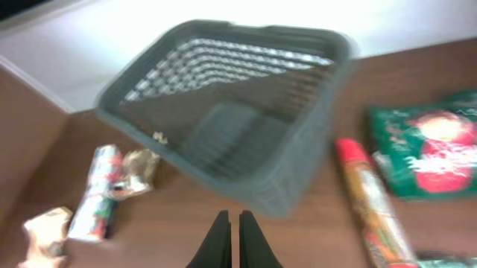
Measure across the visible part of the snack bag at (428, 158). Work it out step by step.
True size ≈ 17.3 cm
Edges: (423, 106), (432, 197)
Apparent size = √((432 − 423)² + (197 − 106)²) = 91 px
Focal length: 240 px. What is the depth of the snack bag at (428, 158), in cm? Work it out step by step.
Distance = focal length × true size ÷ apparent size = 240 × 17.3 ÷ 91 = 45.6 cm
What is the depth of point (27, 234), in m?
0.728
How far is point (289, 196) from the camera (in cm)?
41.8
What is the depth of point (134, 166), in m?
0.660
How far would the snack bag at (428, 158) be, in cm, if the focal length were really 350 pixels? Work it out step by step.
Distance = focal length × true size ÷ apparent size = 350 × 17.3 ÷ 91 = 66.5 cm
